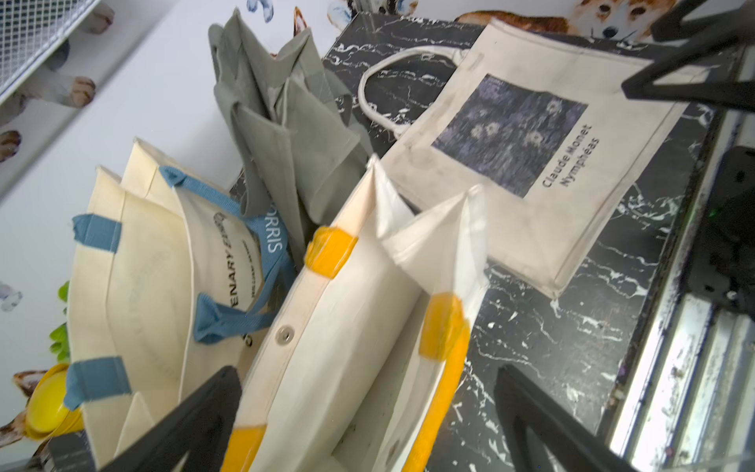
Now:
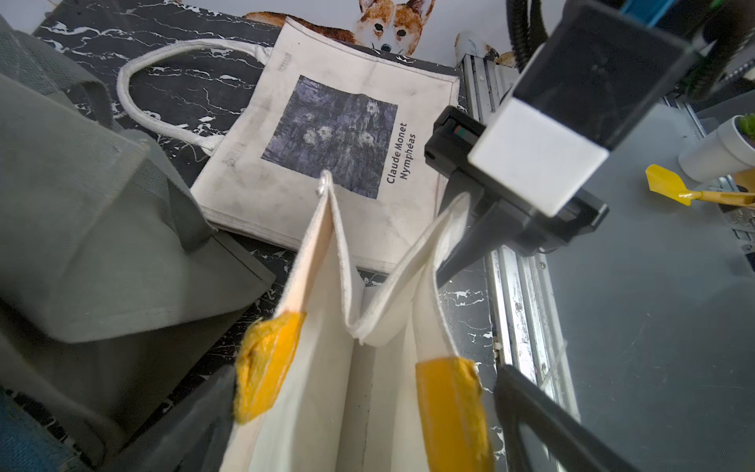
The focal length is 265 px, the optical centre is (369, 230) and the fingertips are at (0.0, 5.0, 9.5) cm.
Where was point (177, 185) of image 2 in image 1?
[369, 157]
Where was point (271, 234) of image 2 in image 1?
[420, 203]
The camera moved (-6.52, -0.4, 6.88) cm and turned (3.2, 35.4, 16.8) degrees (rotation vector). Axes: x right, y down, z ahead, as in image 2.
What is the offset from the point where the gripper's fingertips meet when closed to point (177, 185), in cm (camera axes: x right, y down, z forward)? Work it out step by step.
In image 1: (369, 157)
Lens distortion: small, but non-square pixels can throw off triangulation
Depth by eye ≈ 19.1 cm
Right of the camera ≈ -13.9 cm
Down from the camera ≈ -3.0 cm
Offset = (right, down, depth) − fingertips = (-13.9, -3.0, 19.1) − (0.0, 5.0, 9.5) = (-13.9, -8.0, 9.6) cm
If I closed now, would that point be between the fingertips? no
